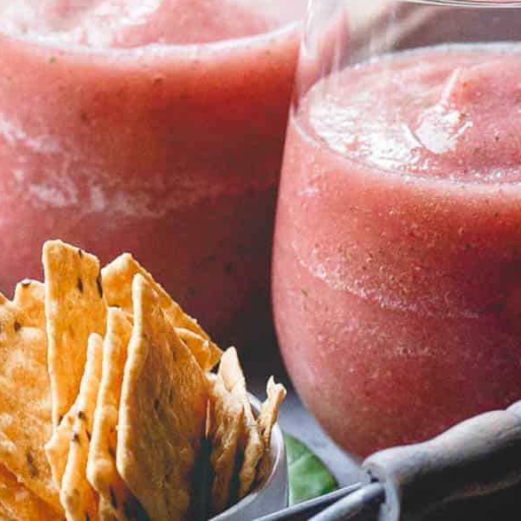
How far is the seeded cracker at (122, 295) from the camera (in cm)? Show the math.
Endpoints: (104, 265), (213, 369)
Real size ≈ 3.4 cm
Apparent size = √((213 − 104)² + (369 − 265)²) = 151 px
Focal length ≈ 3190 px
Distance from the camera = focal length × real size ÷ apparent size = 3190 × 3.4 ÷ 151 = 71.8 cm
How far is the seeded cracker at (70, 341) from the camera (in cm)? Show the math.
Endpoints: (53, 241), (62, 418)
Real size ≈ 4.0 cm
Apparent size = √((62 − 53)² + (418 − 241)²) = 177 px
Distance from the camera = focal length × real size ÷ apparent size = 3190 × 4.0 ÷ 177 = 72.1 cm
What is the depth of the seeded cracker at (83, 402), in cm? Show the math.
Endpoints: (104, 344), (54, 475)
Real size ≈ 3.1 cm
Apparent size = √((104 − 54)² + (475 − 344)²) = 140 px
Distance from the camera = focal length × real size ÷ apparent size = 3190 × 3.1 ÷ 140 = 70.6 cm
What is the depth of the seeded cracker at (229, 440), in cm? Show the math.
Endpoints: (234, 370), (224, 511)
Real size ≈ 3.2 cm
Apparent size = √((234 − 224)² + (511 − 370)²) = 141 px
Distance from the camera = focal length × real size ÷ apparent size = 3190 × 3.2 ÷ 141 = 72.4 cm
